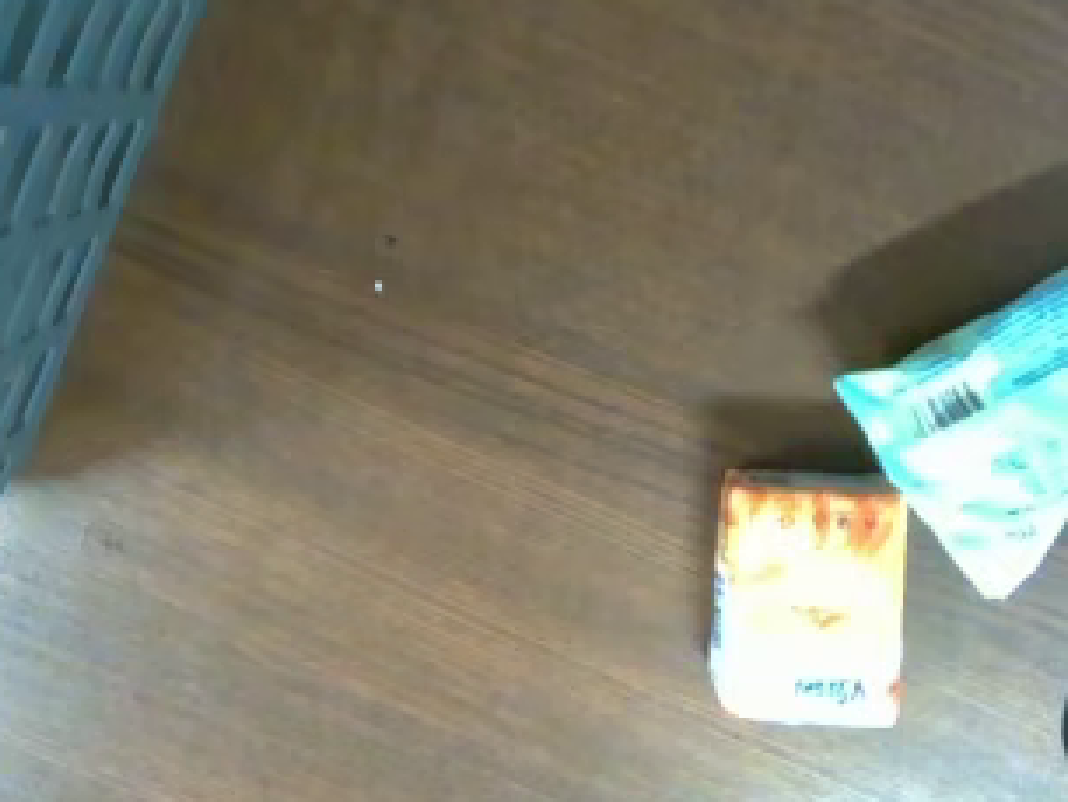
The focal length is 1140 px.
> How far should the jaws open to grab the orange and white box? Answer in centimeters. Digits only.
5.7
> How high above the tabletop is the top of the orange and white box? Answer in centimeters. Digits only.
2.7
